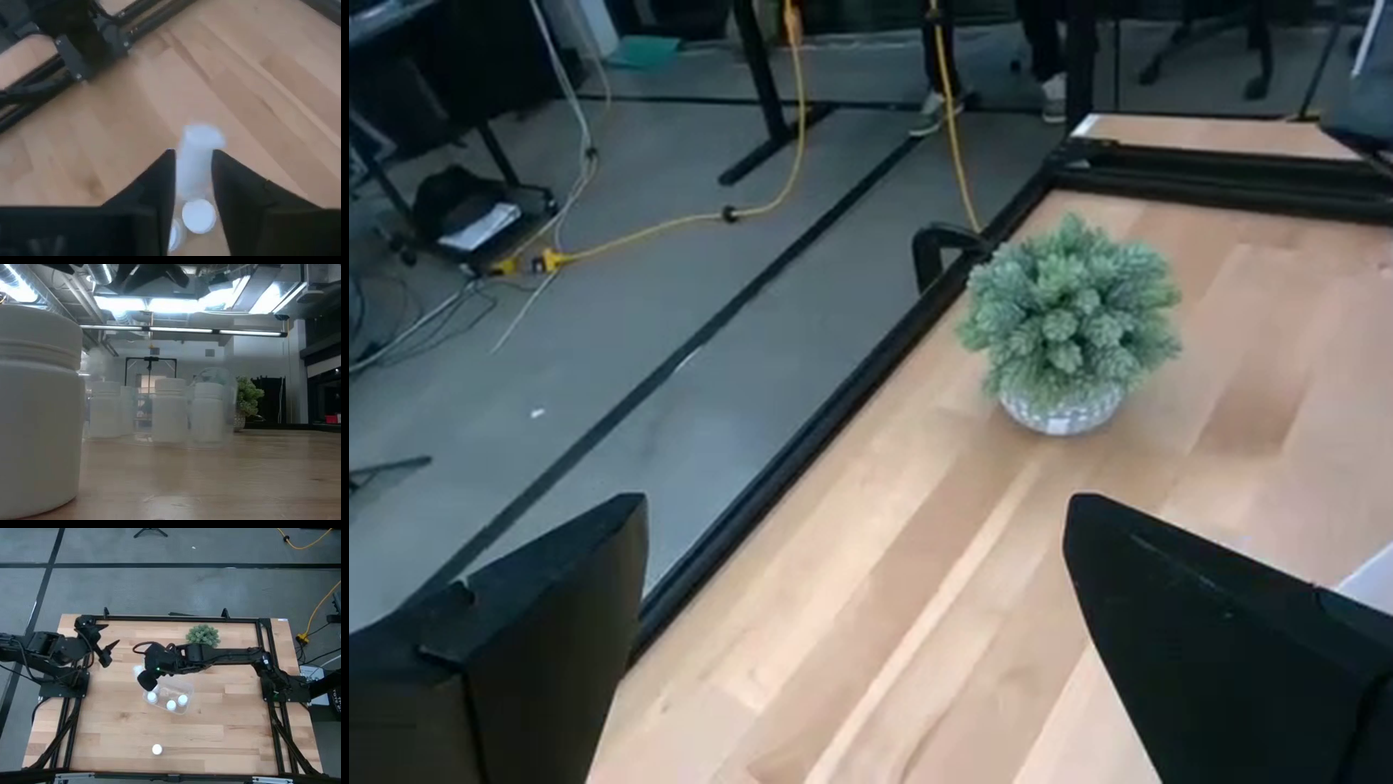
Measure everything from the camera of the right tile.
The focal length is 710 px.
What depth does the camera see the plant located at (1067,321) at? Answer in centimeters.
44.9cm from the camera.
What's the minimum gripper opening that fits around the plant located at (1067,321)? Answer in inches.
Roughly 5.4in.
